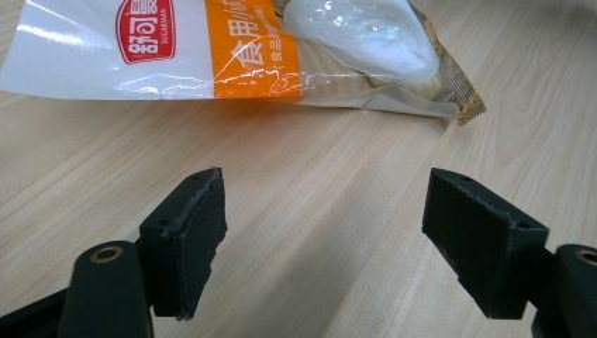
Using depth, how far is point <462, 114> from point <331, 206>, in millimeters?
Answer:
About 93 mm apart.
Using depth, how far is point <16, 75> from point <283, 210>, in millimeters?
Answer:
About 109 mm apart.
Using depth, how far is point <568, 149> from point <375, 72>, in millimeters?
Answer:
About 143 mm apart.
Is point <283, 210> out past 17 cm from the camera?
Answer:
No.
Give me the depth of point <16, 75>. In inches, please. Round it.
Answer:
I'd estimate 4 in.
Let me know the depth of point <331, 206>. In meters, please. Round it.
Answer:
Point <331, 206> sits about 0.14 m away.
